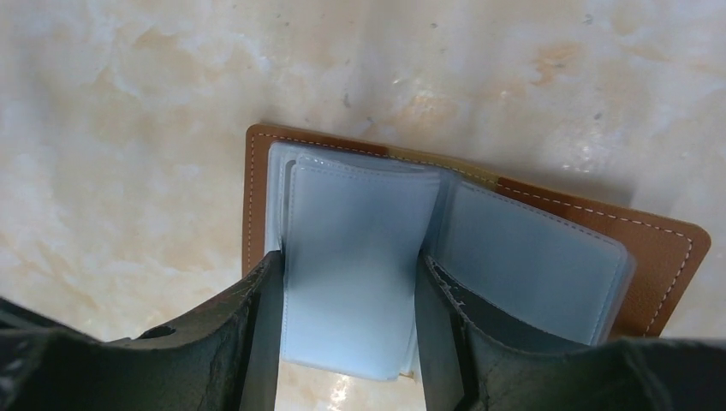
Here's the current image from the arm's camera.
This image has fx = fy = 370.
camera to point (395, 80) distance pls Close to 135 mm.
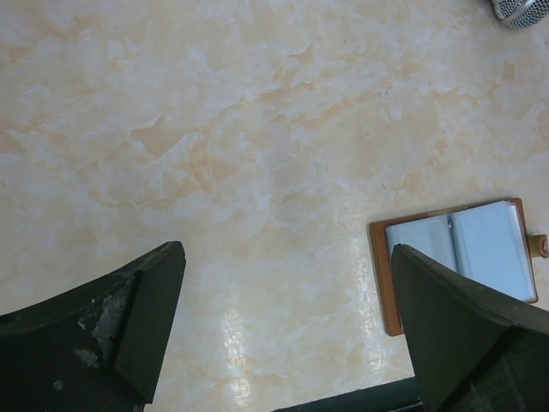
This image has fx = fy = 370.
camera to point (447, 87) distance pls Close to 356 mm.
